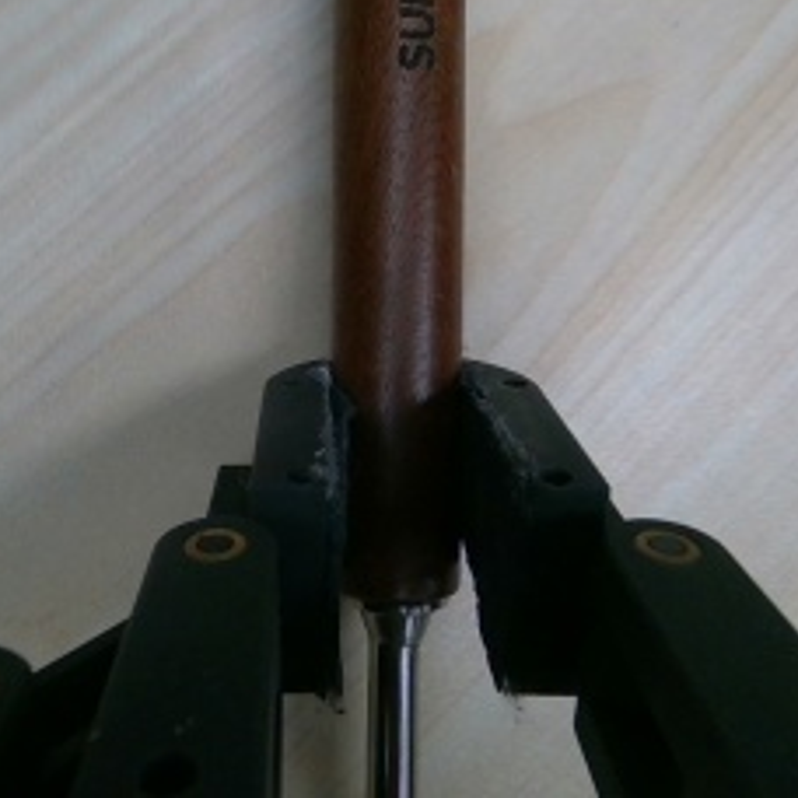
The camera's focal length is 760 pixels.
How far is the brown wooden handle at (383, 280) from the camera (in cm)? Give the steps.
Physical size ~ 1.5 cm
Endpoints: (338, 280), (460, 282)
Size in pixels = sqrt((460 - 338)**2 + (282 - 280)**2) = 122 px
Depth = focal length * physical size / size in pixels = 760 * 1.5 / 122 = 9.3 cm
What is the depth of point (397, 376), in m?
0.09
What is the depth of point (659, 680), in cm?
5.9
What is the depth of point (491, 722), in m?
0.12
